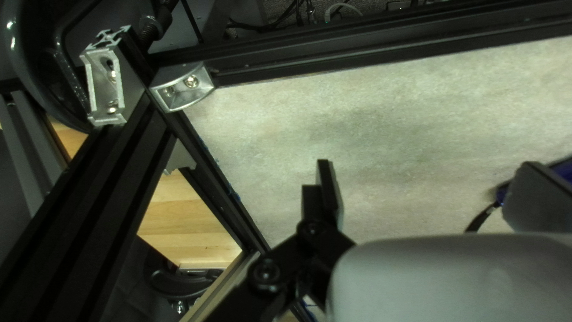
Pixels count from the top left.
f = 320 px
1. Is the point at column 298, row 111 nearer the camera than the point at column 281, row 246 is?
A. No B. Yes
A.
2. How far back from the lens is the metal corner bracket at pixel column 182, row 88?
A. 29.6 cm B. 13.0 cm C. 19.6 cm
C.
3. Checking: how far is the point at column 230, row 110 from my camera right now?
A. 51.0 cm B. 33.1 cm C. 21.5 cm
C.
4. How much farther away does the point at column 57, row 142 sit than the point at column 539, row 241?
A. 18.5 cm B. 31.7 cm
A.
5. Where along the depth axis is the point at column 86, row 291, counting from the camera?
A. 19.2 cm B. 13.5 cm
B.
